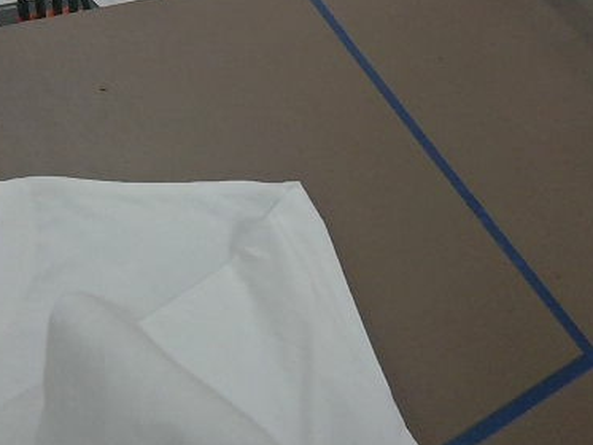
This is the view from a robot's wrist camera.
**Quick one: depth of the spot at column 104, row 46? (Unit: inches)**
Close to 21.1 inches.

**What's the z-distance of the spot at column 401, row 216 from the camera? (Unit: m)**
About 0.528 metres from the camera.

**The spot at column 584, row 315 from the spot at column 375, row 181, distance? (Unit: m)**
0.169 metres

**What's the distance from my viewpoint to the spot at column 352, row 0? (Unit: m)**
0.650 metres or so.

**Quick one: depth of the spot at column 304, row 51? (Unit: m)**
Close to 0.596 metres.

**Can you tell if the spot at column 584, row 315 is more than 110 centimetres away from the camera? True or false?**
False.

